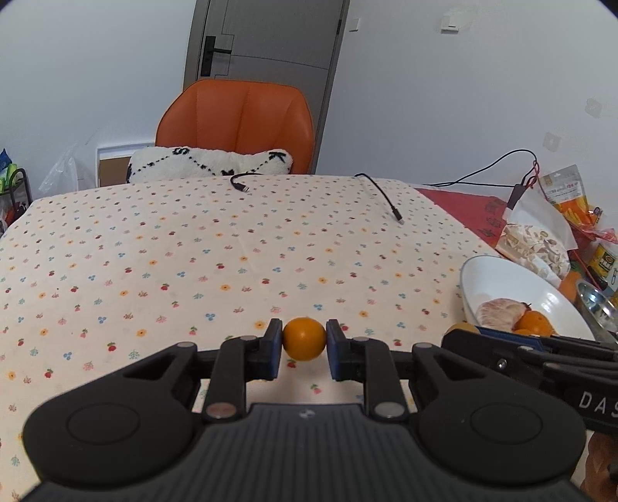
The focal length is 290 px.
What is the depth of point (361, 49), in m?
1.25
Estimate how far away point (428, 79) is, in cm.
94.0
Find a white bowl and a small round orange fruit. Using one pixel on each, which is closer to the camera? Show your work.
White bowl: at (488, 277), depth ≈ 27.7 cm
Small round orange fruit: at (303, 333), depth ≈ 13.7 cm
Depths: 13.7 < 27.7
Answer: small round orange fruit
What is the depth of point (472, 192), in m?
0.88
